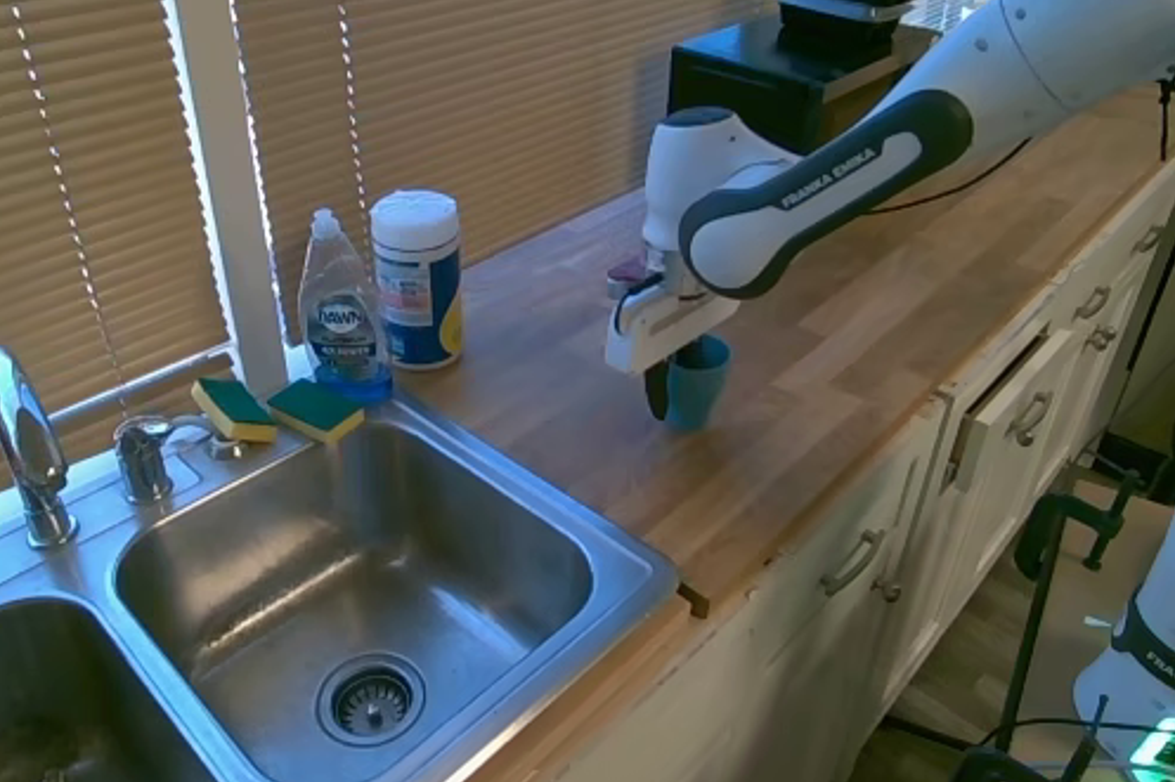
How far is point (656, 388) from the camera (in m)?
1.043
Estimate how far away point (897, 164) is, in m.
0.728
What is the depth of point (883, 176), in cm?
73.6
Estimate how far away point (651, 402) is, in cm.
106.4
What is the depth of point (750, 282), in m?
0.816
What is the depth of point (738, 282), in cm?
81.9
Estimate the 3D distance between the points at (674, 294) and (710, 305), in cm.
7.6
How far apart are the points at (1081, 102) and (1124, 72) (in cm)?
3.3
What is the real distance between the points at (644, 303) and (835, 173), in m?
0.255
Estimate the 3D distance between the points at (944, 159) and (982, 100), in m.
0.049
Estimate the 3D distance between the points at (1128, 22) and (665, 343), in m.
0.487
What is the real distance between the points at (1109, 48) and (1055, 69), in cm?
3.4
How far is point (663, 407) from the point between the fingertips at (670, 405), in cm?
3.6
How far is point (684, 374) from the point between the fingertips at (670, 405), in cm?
3.9
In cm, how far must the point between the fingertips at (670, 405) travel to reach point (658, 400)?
4.1
